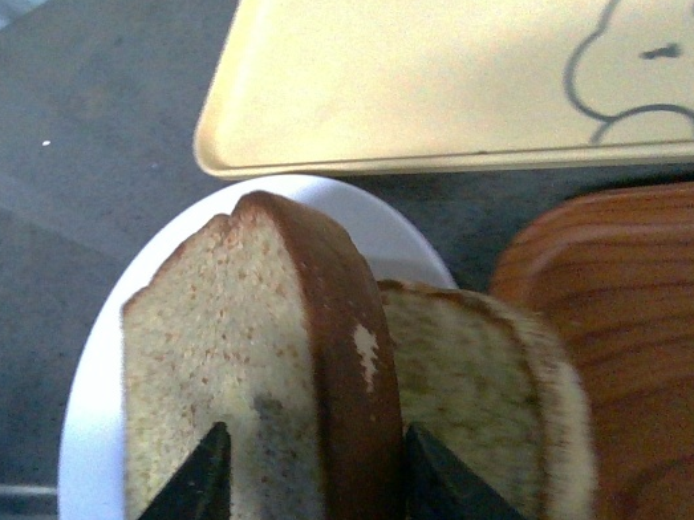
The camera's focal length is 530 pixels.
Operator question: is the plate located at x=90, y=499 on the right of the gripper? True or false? false
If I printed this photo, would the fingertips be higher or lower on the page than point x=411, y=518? In the photo, the fingertips appear higher than point x=411, y=518.
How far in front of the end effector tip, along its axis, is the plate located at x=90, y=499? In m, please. 0.096 m ahead.
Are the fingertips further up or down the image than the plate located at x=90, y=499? The fingertips are further up in the image.
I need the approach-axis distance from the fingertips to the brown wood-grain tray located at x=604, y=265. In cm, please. Around 6.6 cm to go.
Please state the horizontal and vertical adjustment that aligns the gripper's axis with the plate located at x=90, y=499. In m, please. Move the gripper 0.094 m left and 0.128 m down.
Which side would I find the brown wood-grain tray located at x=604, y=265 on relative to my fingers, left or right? I'd say right.
